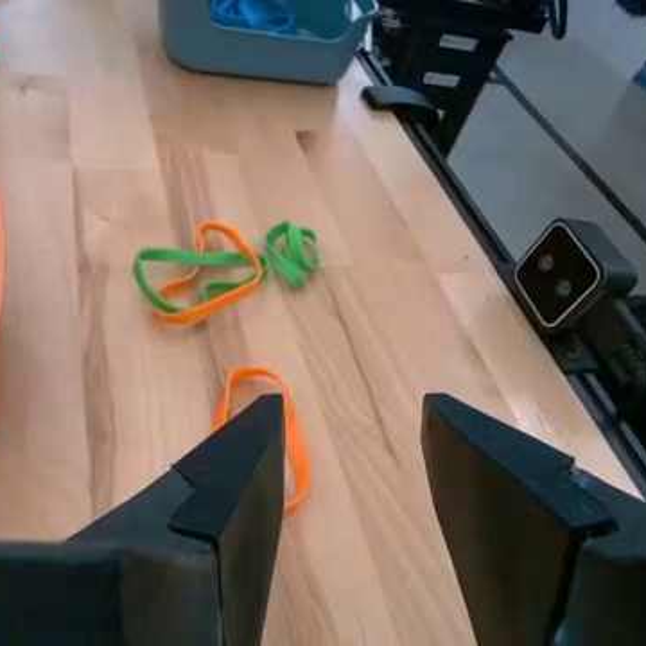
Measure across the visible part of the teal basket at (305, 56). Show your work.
Physical size ≈ 13.9 cm
Edges: (164, 42), (359, 42)
Apparent size = 359 − 164 = 195 px
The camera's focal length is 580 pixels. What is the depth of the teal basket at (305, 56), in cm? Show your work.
Distance = focal length × physical size / apparent size = 580 × 13.9 / 195 = 41.3 cm
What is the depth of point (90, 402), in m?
0.223
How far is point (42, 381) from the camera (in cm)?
22.4
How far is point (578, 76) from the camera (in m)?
3.079
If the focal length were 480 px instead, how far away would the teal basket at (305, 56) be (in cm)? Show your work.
Distance = focal length × physical size / apparent size = 480 × 13.9 / 195 = 34.2 cm
